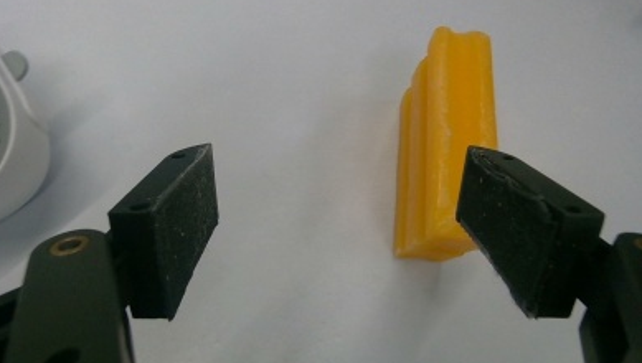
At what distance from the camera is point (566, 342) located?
0.631ft

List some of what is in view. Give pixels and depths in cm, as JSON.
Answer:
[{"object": "block", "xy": [446, 141], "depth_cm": 15.8}]

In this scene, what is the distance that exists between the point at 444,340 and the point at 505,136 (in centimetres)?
13.5

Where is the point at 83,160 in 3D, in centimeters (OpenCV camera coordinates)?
(-14.7, -1.3, 21.8)

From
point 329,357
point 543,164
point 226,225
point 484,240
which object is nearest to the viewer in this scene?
point 484,240

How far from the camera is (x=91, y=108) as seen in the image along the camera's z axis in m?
0.231

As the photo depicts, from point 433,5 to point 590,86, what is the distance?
12.5 centimetres

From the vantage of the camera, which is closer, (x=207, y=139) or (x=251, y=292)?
(x=251, y=292)

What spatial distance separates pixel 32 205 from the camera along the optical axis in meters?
0.208

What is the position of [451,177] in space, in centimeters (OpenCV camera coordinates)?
(5.5, -0.2, 15.2)

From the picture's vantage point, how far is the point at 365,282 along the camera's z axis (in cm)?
19.9

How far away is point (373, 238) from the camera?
0.685 ft

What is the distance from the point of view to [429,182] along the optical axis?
15.6 cm

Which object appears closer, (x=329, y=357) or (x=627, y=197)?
(x=329, y=357)

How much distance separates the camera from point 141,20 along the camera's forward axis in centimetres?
25.8

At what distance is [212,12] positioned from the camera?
26.3 centimetres

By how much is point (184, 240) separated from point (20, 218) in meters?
0.187
